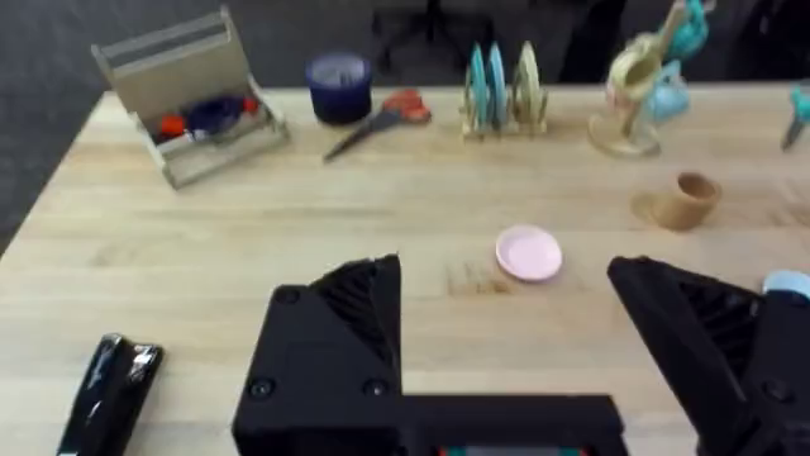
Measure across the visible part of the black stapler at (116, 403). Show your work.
Physical size ≈ 6.2 cm
Edge pixels: (79, 388), (140, 413)
Size in the image = √((140 − 79)² + (413 − 388)²) = 66 px
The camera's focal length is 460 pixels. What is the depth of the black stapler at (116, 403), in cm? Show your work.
Distance = focal length × physical size / size in the image = 460 × 6.2 / 66 = 43.2 cm
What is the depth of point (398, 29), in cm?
248.1
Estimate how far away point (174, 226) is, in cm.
59.9
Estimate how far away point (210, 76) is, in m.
0.670
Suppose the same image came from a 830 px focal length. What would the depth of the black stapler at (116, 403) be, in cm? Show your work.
Distance = focal length × physical size / size in the image = 830 × 6.2 / 66 = 78.0 cm
